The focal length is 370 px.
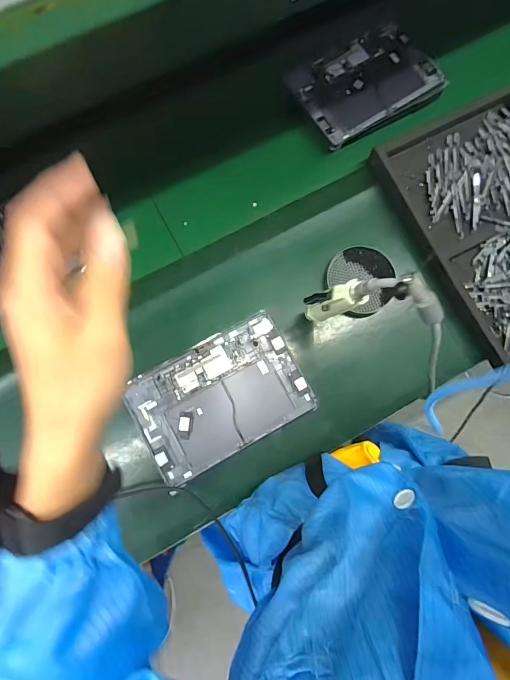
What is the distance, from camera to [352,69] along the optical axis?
2.204ft

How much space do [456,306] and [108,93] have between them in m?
0.73

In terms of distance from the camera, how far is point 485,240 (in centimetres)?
62.6

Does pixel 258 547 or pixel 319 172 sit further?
pixel 319 172

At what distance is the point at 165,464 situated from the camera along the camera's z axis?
542mm

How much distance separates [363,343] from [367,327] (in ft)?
0.09

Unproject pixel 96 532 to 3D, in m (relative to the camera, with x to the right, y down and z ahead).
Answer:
(-0.092, 0.111, 0.212)

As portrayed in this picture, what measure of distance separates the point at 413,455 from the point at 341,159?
496 millimetres

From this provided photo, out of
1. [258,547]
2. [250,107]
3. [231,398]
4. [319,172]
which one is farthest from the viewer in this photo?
[250,107]

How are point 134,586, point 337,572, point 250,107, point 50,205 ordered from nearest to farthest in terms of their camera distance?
1. point 50,205
2. point 134,586
3. point 337,572
4. point 250,107

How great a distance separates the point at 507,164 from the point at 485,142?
5.5 centimetres

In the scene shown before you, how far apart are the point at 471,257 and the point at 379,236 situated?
0.16 meters

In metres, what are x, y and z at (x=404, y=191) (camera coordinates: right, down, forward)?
(0.246, -0.245, 0.606)

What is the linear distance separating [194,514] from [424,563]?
0.43m

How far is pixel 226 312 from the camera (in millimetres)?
610

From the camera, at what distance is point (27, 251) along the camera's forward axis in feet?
0.57

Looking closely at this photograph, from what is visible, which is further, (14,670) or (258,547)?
(258,547)

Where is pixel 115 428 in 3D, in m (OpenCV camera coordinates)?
(-0.217, 0.137, 0.570)

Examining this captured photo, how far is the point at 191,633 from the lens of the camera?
3.796ft

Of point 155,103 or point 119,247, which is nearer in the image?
point 119,247

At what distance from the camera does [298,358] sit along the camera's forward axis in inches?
23.73

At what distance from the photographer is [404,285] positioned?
0.33 m

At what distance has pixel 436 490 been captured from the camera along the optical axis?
0.31 meters
